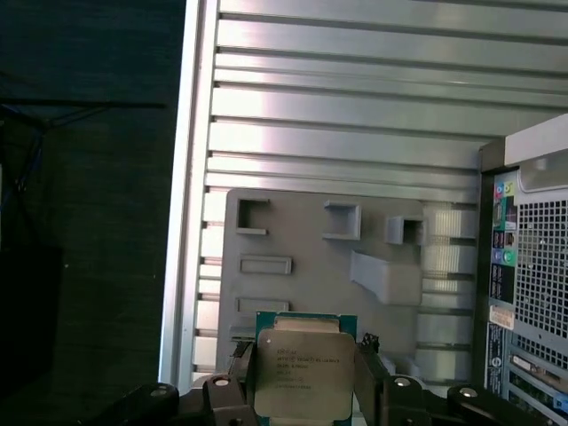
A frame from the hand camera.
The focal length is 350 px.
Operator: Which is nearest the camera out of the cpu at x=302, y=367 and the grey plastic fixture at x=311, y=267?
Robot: the cpu
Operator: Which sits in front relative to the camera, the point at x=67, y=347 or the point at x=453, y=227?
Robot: the point at x=453, y=227
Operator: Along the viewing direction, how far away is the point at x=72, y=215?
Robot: 122.5 centimetres
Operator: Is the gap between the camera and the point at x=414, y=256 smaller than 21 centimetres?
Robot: no
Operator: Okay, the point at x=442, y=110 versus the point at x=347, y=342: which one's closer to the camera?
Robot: the point at x=347, y=342
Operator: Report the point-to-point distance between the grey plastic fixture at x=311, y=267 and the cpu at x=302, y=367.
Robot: 23.5 centimetres
